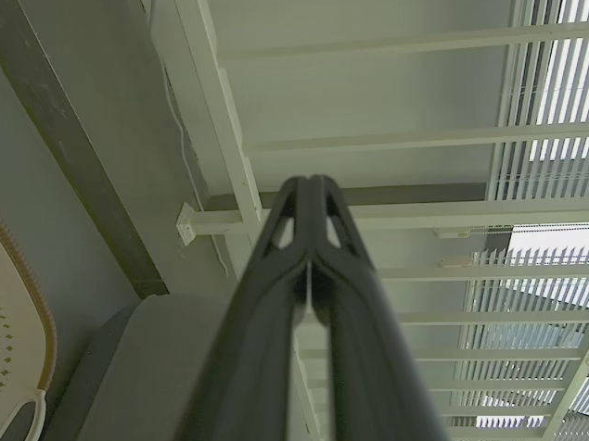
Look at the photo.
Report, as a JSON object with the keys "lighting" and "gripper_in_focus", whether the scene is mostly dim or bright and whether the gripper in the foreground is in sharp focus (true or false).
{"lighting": "dim", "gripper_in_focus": false}
What's the camera depth reading for the surface at (428, 240)? Roughly is fine.
1197 mm
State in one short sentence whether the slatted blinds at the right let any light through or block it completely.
The blinds let some light through between their slats.
Looking at this photo, is the surface at (192, 89) or the basket @ (6, 346) farther from where the picture was taken?
the surface at (192, 89)
Say the depth of the surface at (233, 223). Roughly is fine.
1048 mm
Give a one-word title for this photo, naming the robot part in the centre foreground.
Gripper
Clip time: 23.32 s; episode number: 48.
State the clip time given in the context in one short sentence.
The clip time is 23.32 s.
Which lies at the greater depth: the surface at (463, 290) or the surface at (60, 431)?
the surface at (463, 290)
